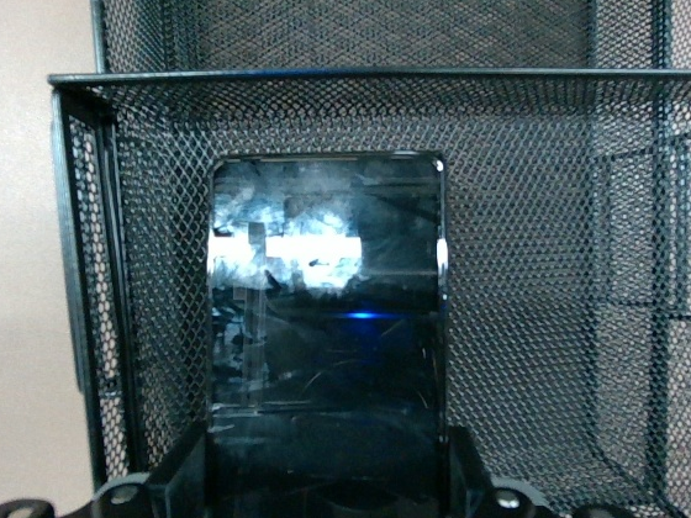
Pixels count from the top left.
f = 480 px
> Does point (502, 218) or point (233, 375) sit farther from the camera?
1) point (233, 375) 2) point (502, 218)
2)
> between point (25, 265) and the long slim black phone at (327, 344) which is further from camera
1) point (25, 265) 2) the long slim black phone at (327, 344)
1)
> Depth check: which is nearer the camera, point (25, 254) or point (354, 78)?
1) point (354, 78) 2) point (25, 254)
1)
> Kindly provide the distance between point (25, 265) and the long slim black phone at (327, 344).
1) 36.6 cm 2) 22.8 cm
2)
> Estimate depth: point (451, 56).
1) 5.6 cm 2) 9.7 cm 3) 28.8 cm 4) 16.7 cm
3)
> Next, the distance between point (395, 184) and point (354, 78).
1) 6.1 cm 2) 11.7 cm 3) 3.2 cm
3)
